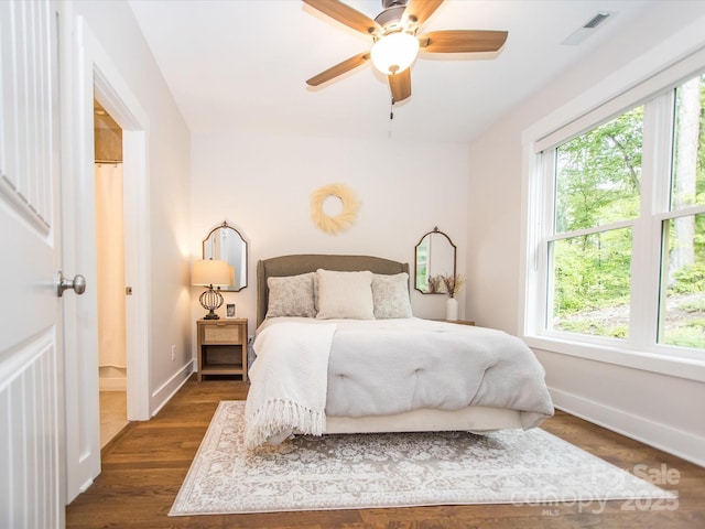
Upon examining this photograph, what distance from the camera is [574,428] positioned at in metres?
2.38

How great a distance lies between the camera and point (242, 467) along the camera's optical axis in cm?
180

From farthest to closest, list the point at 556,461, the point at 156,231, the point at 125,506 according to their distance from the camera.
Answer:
1. the point at 156,231
2. the point at 556,461
3. the point at 125,506

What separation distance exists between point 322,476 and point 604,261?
2400 mm

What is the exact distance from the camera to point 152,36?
2.42 metres

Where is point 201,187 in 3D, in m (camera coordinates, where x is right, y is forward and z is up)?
(-1.66, 3.94, 0.84)

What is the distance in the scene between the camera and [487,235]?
3.89 metres

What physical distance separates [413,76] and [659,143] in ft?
5.70

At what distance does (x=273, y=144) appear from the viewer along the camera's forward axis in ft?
13.3

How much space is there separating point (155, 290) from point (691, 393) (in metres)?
3.39

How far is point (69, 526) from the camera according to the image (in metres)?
1.35

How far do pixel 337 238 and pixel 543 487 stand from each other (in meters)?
3.01

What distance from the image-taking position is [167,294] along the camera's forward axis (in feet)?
9.81

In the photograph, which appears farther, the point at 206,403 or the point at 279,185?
the point at 279,185

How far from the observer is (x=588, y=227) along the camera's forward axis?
2746 millimetres

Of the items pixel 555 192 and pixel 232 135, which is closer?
pixel 555 192

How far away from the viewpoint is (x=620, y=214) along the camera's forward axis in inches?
97.5

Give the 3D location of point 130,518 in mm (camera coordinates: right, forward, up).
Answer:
(-868, 1403, -992)

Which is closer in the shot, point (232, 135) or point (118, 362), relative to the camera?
point (118, 362)

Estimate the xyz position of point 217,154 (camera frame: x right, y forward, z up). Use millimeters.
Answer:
(-1498, 3986, 1217)

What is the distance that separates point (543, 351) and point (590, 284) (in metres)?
0.66

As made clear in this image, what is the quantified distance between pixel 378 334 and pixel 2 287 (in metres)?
1.69

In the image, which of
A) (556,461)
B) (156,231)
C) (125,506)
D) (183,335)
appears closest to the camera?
(125,506)
